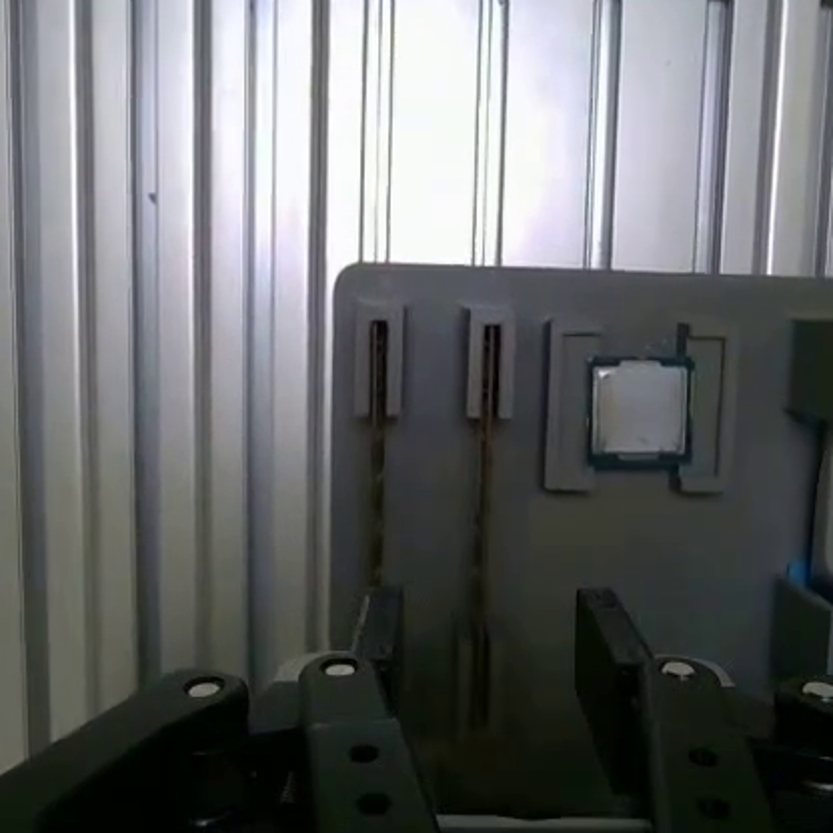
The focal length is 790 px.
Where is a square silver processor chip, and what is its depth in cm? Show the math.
Position in the image: (639, 425)
Edge pixels: (638, 464), (641, 360)
Size in pixels = √((641 - 638)² + (464 - 360)²) = 104 px
Real size ≈ 3.5 cm
Distance from the camera = focal length × real size / size in pixels = 790 × 3.5 / 104 = 26.6 cm
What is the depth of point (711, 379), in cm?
26.7
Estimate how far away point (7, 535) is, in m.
0.279
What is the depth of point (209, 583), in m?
0.284
